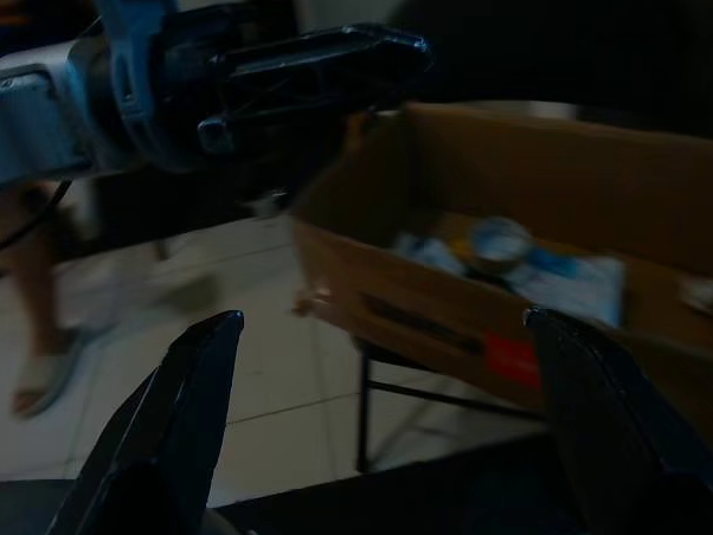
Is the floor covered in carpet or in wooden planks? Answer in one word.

Tiles

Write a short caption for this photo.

A dim view past dark gripper fingers of a robot arm beside an open cardboard box of small items.

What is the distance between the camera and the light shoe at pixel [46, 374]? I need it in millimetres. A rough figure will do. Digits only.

1069

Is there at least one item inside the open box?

Yes, there are several.

